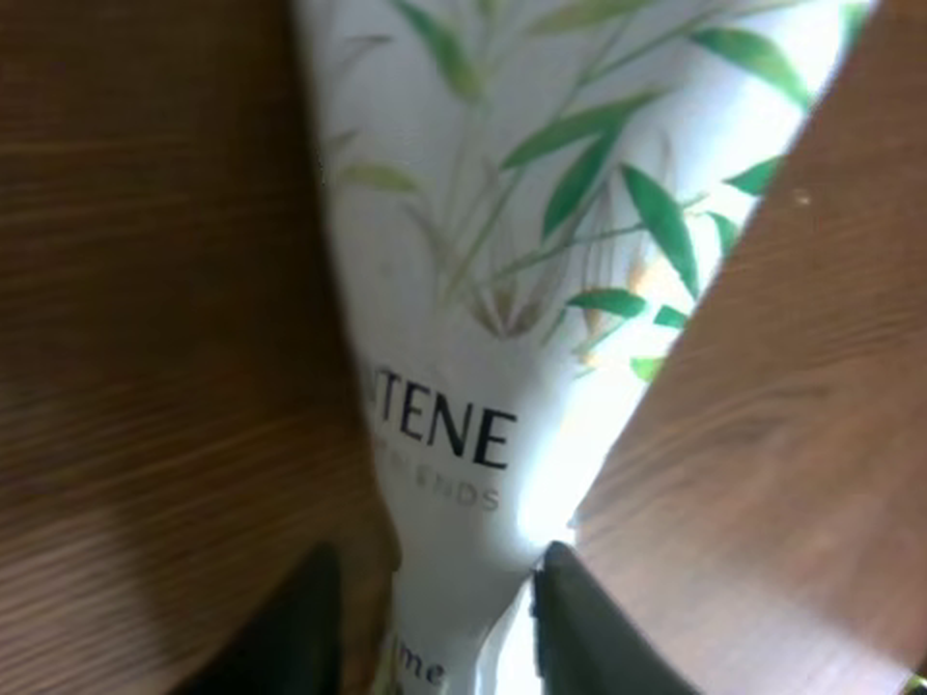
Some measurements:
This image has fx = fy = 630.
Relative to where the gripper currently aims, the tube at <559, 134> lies 1.6cm right and 6.3cm up.
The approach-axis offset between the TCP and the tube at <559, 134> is 0.8cm.
